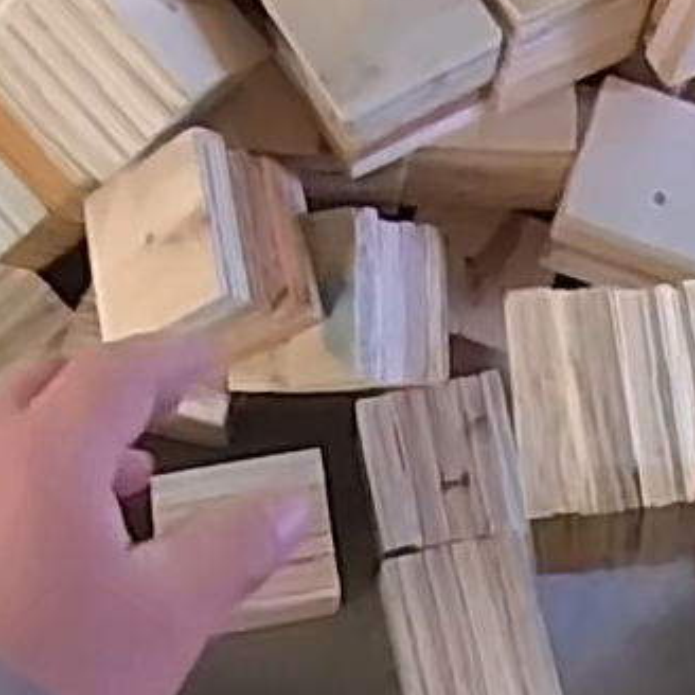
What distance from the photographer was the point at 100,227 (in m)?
0.733

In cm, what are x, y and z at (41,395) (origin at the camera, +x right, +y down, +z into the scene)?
(-8.2, 1.3, 37.1)

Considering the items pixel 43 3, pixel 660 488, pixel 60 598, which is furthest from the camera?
pixel 43 3

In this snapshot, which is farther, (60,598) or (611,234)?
(611,234)

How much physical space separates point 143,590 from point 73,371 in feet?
0.236

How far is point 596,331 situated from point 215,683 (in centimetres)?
37.4

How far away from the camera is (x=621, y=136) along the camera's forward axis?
0.748 metres

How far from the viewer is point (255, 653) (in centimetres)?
78.5

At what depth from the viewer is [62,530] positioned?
338 mm

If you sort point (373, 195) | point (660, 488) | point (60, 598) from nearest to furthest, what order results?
1. point (60, 598)
2. point (660, 488)
3. point (373, 195)

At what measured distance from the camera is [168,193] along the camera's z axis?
27.43 inches

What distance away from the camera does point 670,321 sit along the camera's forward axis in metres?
0.497

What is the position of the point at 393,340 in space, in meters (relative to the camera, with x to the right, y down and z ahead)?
(0.024, -0.004, 0.732)

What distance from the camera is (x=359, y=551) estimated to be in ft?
2.617

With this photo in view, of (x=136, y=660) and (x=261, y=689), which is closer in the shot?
(x=136, y=660)

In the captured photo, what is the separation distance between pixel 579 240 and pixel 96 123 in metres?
0.265

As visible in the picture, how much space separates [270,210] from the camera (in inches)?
28.05

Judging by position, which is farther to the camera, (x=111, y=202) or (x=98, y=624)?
(x=111, y=202)

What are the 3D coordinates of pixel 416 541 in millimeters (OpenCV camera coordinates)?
(38, 105, 749)

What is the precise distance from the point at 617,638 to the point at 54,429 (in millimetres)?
543

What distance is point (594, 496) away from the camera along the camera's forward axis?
0.478 meters

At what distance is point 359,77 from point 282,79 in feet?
0.317

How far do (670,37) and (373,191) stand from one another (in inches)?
7.29
